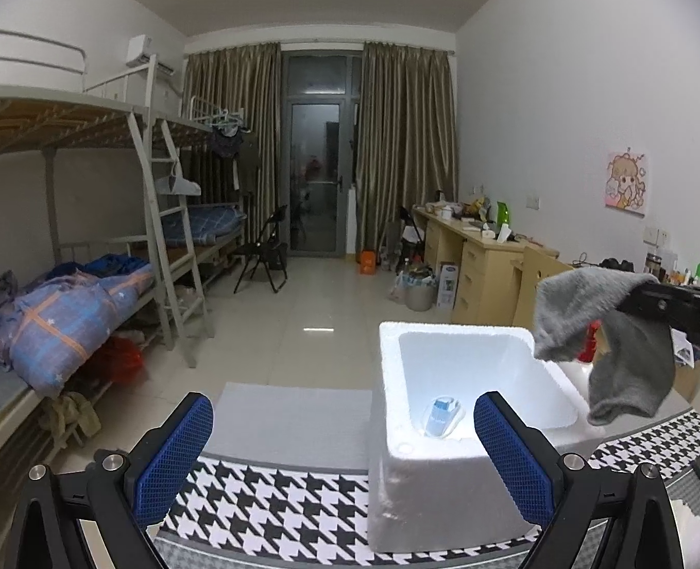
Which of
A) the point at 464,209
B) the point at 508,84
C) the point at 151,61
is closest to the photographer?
the point at 151,61

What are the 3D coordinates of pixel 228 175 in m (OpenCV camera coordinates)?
(-1.414, -1.299, 3.399)

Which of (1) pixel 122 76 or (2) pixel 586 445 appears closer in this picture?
(2) pixel 586 445

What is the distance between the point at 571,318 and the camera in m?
0.147

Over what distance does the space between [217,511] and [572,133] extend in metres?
2.276

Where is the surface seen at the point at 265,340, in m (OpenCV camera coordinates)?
(-0.560, 0.372, 2.031)

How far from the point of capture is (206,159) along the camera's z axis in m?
3.345

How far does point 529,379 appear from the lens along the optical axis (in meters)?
0.273

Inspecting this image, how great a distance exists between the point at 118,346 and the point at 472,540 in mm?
1768

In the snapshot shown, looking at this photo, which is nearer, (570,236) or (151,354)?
(570,236)

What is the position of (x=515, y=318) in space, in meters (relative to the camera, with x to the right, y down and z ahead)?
(0.767, 0.148, 1.324)

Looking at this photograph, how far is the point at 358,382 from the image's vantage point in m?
1.663

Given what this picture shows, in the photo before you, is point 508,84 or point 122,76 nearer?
point 122,76

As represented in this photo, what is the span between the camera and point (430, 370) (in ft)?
1.051

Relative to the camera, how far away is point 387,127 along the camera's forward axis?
3343 mm

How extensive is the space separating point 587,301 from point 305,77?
13.405ft

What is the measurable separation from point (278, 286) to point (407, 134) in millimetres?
2263

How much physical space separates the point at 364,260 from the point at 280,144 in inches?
67.24

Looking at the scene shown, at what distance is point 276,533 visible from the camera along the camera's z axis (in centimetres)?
23.2

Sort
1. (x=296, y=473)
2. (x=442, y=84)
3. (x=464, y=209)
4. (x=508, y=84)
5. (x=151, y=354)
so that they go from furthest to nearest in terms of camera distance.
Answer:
(x=442, y=84) → (x=464, y=209) → (x=508, y=84) → (x=151, y=354) → (x=296, y=473)

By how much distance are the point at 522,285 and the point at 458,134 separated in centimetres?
283.7

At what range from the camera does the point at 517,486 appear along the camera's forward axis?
0.070m

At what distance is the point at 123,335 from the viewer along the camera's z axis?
62.44 inches
